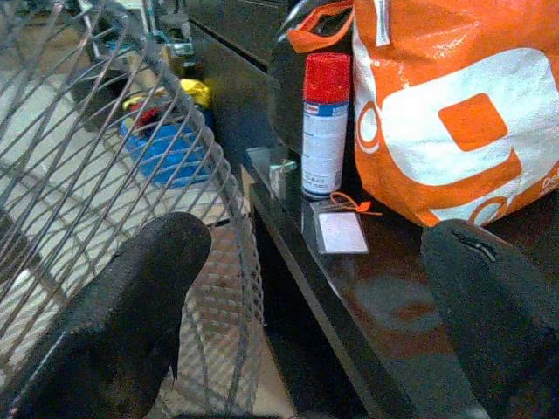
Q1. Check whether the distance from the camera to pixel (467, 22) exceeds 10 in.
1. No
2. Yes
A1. 2

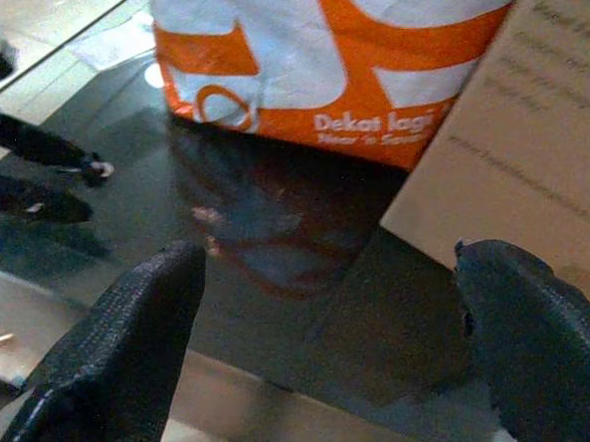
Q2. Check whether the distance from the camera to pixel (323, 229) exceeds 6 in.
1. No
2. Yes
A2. 2

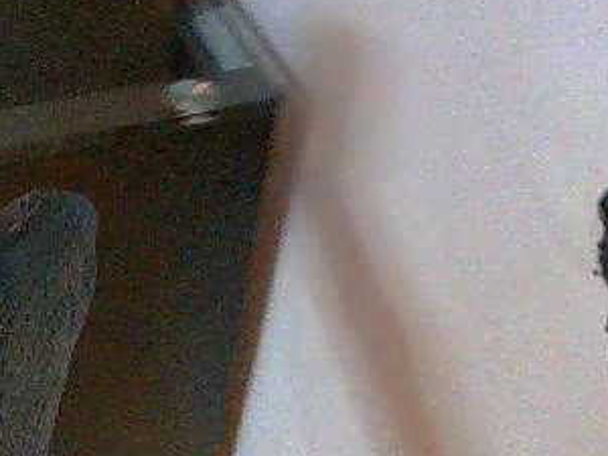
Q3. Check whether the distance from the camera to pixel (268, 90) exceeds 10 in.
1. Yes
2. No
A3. 1

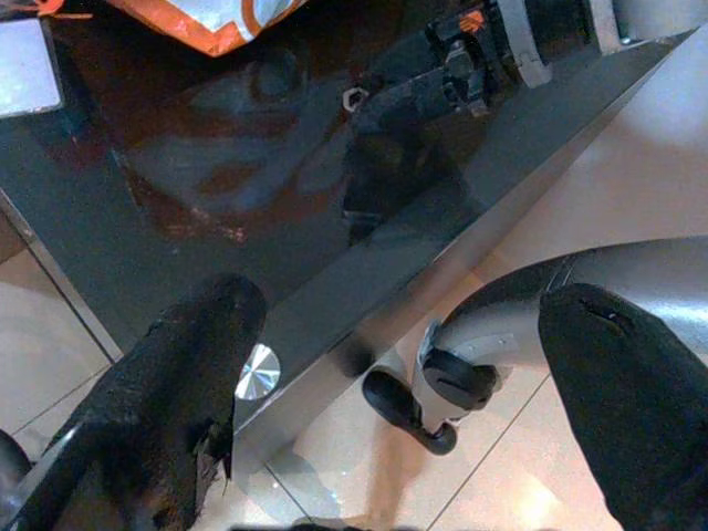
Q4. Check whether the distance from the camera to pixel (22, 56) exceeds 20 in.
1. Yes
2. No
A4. 2

